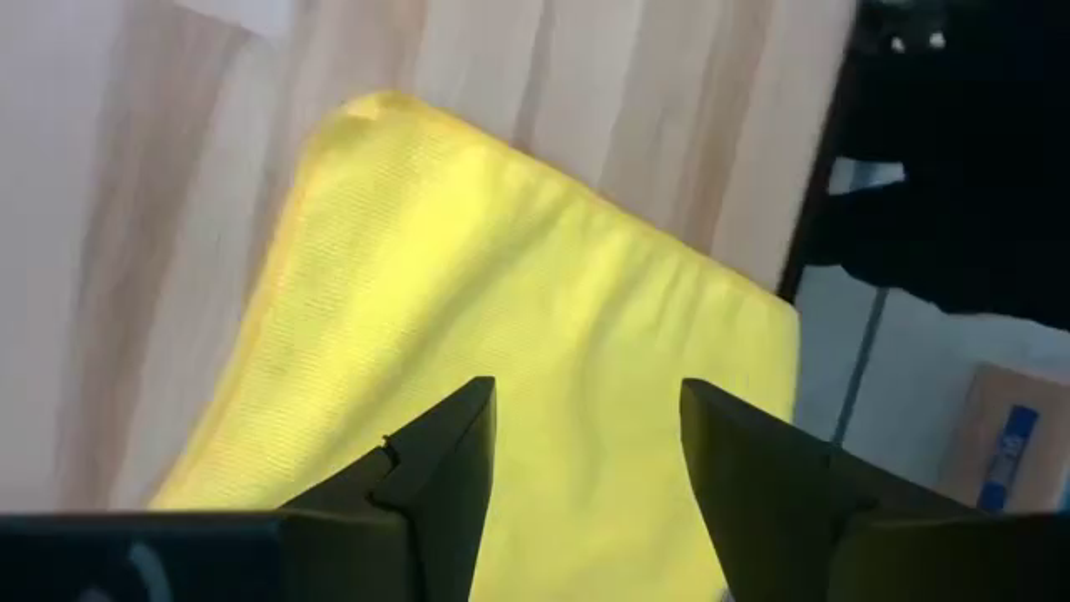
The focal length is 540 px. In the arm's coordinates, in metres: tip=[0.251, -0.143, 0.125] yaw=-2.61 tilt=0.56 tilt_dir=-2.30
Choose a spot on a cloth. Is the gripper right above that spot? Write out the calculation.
Cloth: at (500, 318)
Where the gripper would land: (411, 309)
Offset right in the picture ~ 0.038 m
Offset up in the picture ~ -0.008 m
Picture right, in the arm's axes = (cos(yaw), sin(yaw)) = (cos(-2.61), sin(-2.61)) = (-0.862, -0.507)
Picture up, in the arm's axes = (-sin(yaw), cos(yaw)) = (0.507, -0.862)
Move = offset right * picture right + offset up * picture up = 0.038 * (-0.862, -0.507) + (-0.008) * (0.507, -0.862) = (-0.037, -0.012) m
New position = tip + move = (0.251, -0.143) + (-0.037, -0.012) = (0.214, -0.155) m
Length of the move = sqrt((-0.037)**2 + (-0.012)**2) = 0.039 m
Lined up (within 0.02 m)? 0.039 >= 0.02, so no
